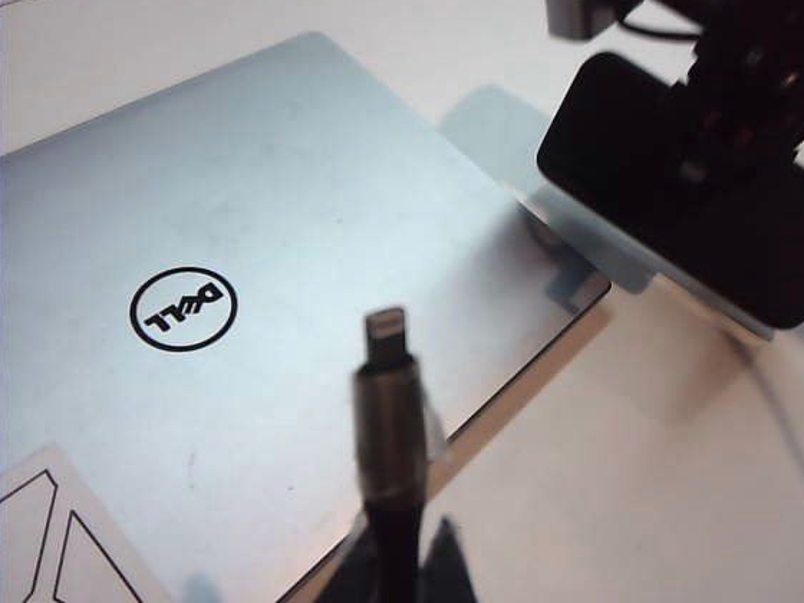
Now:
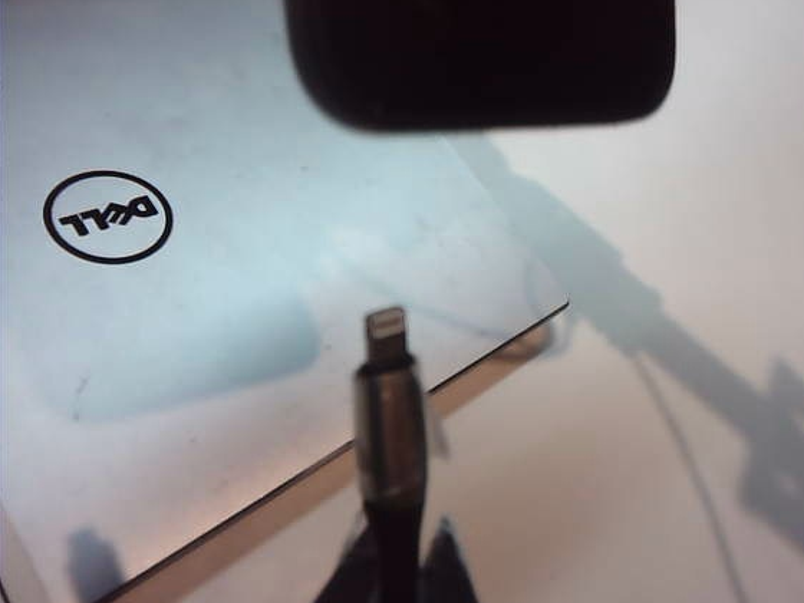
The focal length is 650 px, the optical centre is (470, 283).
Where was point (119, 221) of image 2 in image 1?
[193, 311]
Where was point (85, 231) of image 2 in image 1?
[167, 327]
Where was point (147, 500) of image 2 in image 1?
[262, 545]
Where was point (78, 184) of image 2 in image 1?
[153, 286]
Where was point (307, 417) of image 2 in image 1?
hidden
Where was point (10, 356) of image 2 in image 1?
[130, 448]
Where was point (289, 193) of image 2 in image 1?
[329, 246]
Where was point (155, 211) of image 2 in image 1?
[221, 294]
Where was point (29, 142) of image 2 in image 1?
[106, 260]
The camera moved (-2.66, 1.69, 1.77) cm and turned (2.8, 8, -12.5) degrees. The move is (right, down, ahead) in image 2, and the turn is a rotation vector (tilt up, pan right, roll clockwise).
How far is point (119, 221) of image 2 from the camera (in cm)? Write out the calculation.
Match in image 1: (193, 311)
Lens distortion: small
Corrected for the turn = (193, 311) rotated by (-2.8, -8, 12.5) degrees = (75, 270)
Parallax in y = 270 - 221 = 49 px
Pixels from centre = 270 - 283 = -13 px
Depth = (focal length * move down - pixels from centre * move ahead) / parallax = (650 * 1.69 - (-13) * 1.77) / 49 = (1098.5 - (-23.01)) / 49 = 1121.51 / 49 = 22.9 cm
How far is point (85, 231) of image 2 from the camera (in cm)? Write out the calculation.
Match in image 1: (167, 327)
Lens distortion: small
Corrected for the turn = (167, 327) rotated by (-2.8, -8, 12.5) degrees = (42, 281)
Parallax in y = 281 - 231 = 50 px
Pixels from centre = 281 - 283 = -2 px
Depth = (focal length * move down - pixels from centre * move ahead) / parallax = (650 * 1.69 - (-2) * 1.77) / 50 = (1098.5 - (-3.54)) / 50 = 1102.04 / 50 = 22.0 cm
